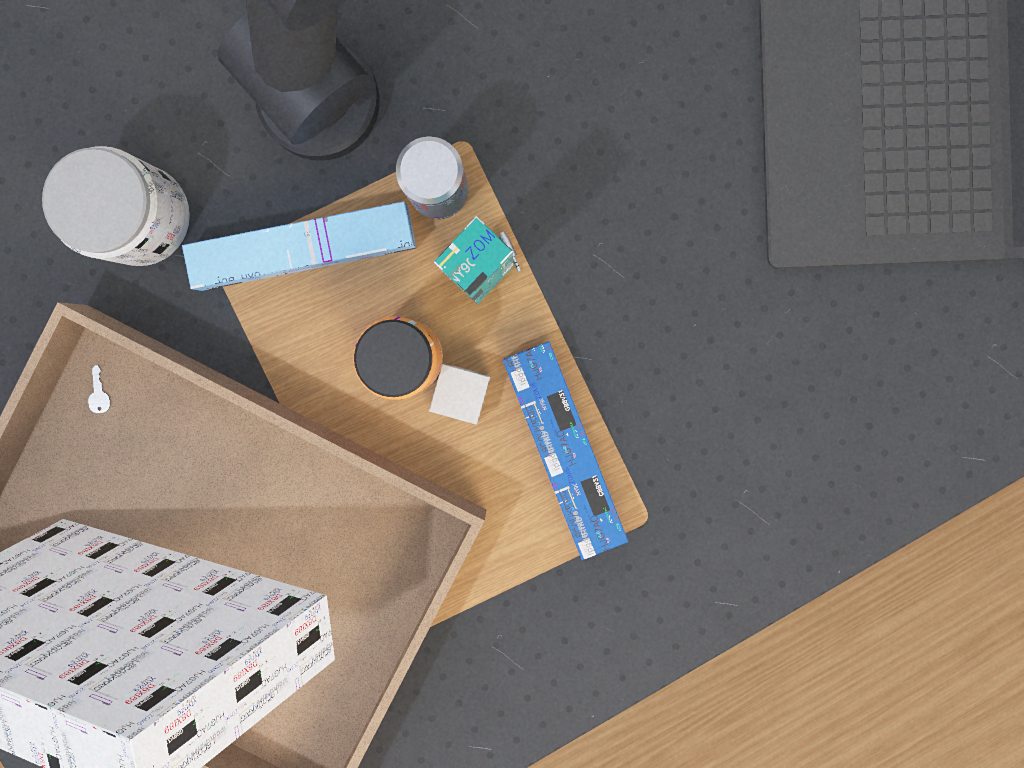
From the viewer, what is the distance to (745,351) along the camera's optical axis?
45.59 inches

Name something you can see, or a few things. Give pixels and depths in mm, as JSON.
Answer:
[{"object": "cube", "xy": [459, 393], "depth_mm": 1116}, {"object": "jar", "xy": [115, 207], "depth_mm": 1024}]

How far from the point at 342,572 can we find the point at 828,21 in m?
0.65

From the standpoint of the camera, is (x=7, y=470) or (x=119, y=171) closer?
(x=119, y=171)

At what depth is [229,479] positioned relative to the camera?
1.16 metres

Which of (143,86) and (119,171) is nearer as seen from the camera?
(119,171)

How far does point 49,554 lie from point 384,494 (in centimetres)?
28.5

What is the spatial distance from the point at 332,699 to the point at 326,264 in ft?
1.27

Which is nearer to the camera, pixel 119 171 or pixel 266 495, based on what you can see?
pixel 119 171

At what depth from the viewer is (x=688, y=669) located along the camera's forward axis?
116.7cm

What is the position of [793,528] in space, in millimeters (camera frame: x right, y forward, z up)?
(252, 1163, -129)

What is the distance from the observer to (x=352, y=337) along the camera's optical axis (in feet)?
3.80

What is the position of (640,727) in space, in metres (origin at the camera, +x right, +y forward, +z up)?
(0.178, 1.799, -0.476)

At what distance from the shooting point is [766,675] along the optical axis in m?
1.80

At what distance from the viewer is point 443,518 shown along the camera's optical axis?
45.64 inches

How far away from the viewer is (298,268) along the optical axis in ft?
3.68

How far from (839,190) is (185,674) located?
26.73 inches

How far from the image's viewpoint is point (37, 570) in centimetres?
105.4
